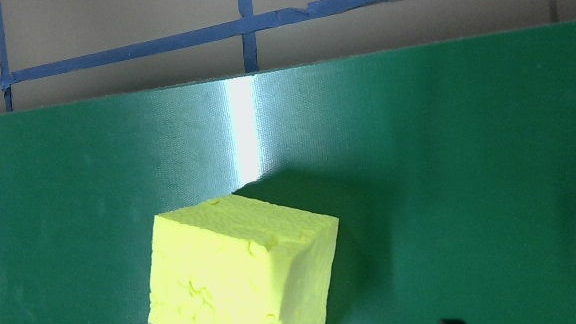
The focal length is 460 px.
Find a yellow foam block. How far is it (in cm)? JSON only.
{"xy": [241, 265], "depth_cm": 16.9}
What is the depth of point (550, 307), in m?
0.175
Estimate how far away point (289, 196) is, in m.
0.220
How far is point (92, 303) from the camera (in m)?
0.288
